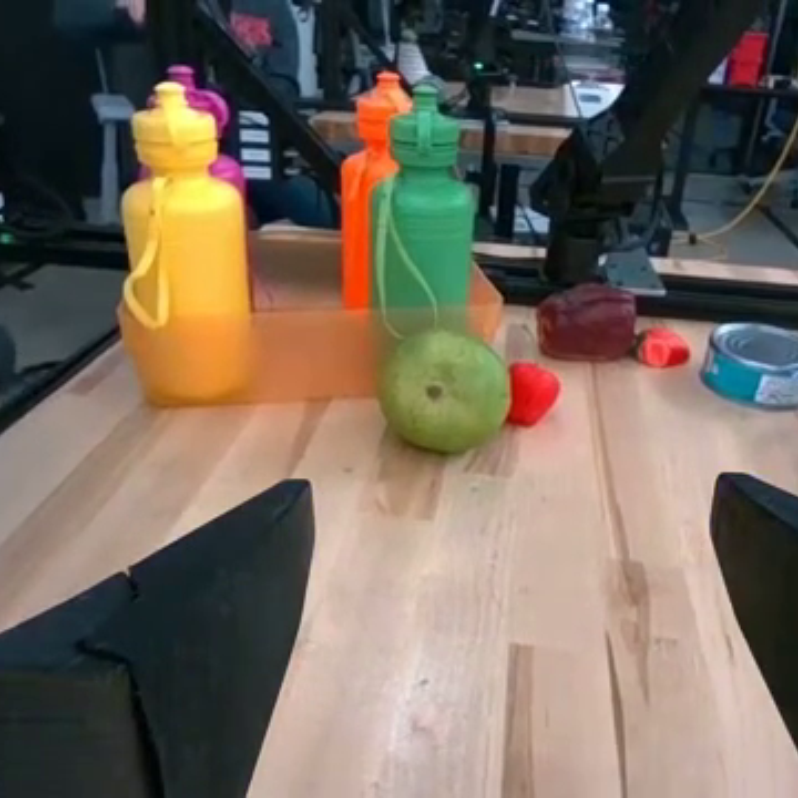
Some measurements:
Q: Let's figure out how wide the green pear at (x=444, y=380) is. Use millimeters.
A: My estimate is 77 mm.
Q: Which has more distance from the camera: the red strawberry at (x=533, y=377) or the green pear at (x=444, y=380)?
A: Probably the red strawberry.
